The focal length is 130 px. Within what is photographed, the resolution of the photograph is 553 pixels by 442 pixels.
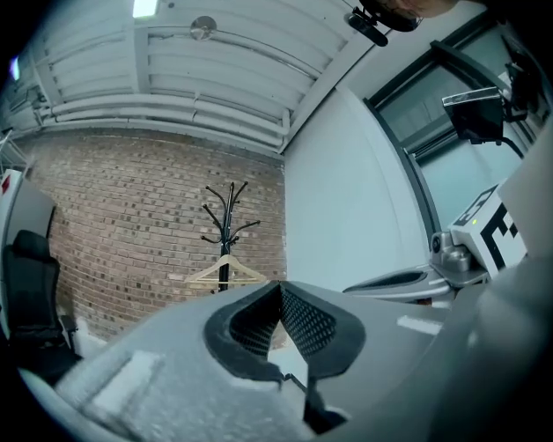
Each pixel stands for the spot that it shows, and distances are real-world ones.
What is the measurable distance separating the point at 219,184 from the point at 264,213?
1.730 ft

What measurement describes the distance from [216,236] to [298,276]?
78.4 centimetres

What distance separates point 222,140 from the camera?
130.9 cm

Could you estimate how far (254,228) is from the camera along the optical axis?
4.086ft

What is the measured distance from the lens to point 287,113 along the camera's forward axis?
1264 mm

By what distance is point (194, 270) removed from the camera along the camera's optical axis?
924 mm

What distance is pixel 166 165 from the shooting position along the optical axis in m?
0.997

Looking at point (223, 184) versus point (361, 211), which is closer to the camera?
point (361, 211)

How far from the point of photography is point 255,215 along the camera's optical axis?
1.287 m

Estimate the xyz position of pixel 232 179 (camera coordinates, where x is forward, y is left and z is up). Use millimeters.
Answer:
(1272, 451, 423)

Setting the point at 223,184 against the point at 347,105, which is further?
the point at 223,184

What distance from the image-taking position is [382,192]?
552 mm

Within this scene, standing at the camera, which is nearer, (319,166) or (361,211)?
(361,211)

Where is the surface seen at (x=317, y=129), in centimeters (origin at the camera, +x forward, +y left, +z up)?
(108.0, -38.9, 86.5)

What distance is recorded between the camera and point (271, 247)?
126.9 cm

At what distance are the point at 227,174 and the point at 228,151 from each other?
12.30 inches

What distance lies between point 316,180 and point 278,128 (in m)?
0.660

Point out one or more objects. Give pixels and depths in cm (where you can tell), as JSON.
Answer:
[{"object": "brick wall", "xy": [125, 224]}, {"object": "rack", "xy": [226, 221], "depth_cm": 74.4}, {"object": "wooden hanger", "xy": [224, 271]}]
